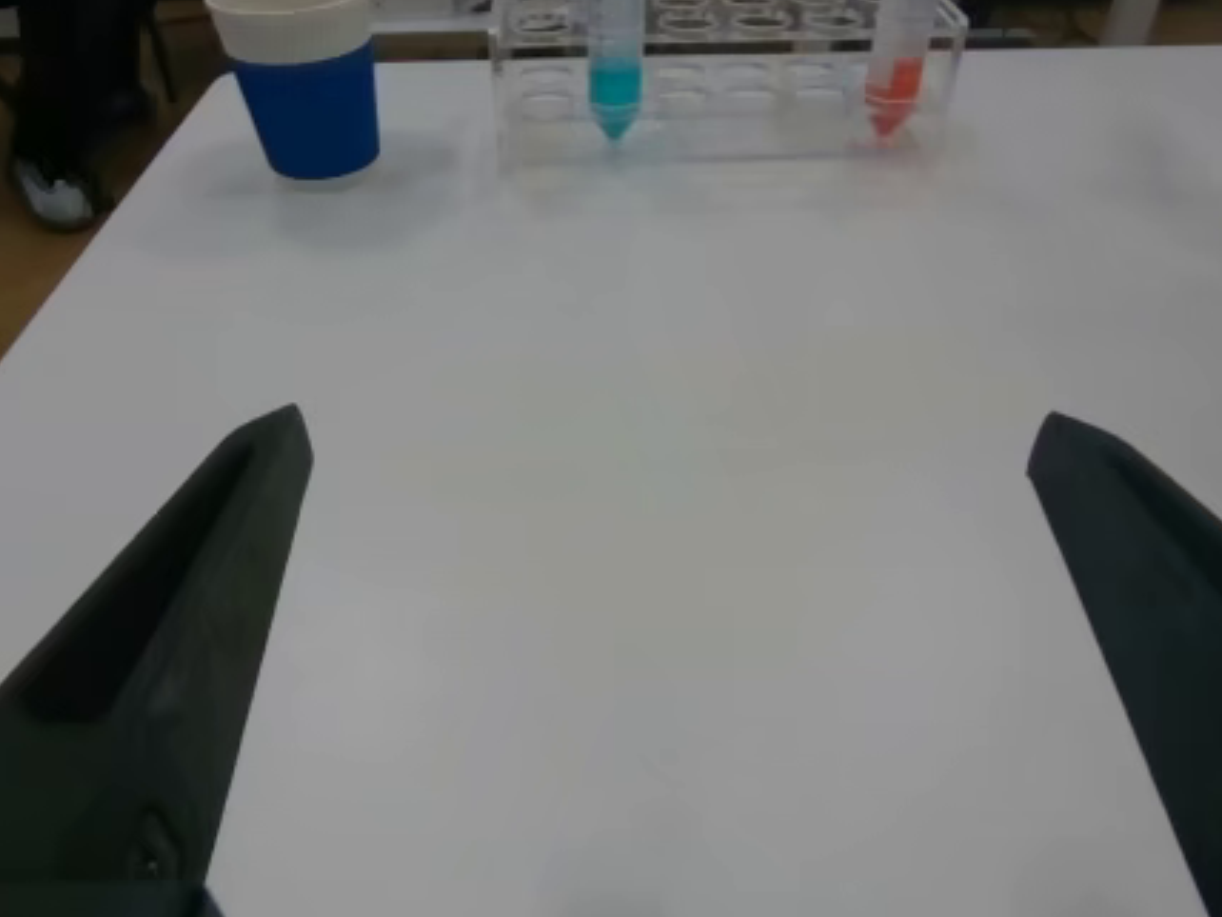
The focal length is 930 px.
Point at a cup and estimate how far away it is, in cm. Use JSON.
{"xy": [275, 47], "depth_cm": 42.1}
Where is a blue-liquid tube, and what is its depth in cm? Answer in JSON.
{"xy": [618, 47], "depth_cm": 45.8}
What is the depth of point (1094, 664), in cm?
26.5
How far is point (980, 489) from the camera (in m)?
0.316
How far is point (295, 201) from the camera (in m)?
0.471
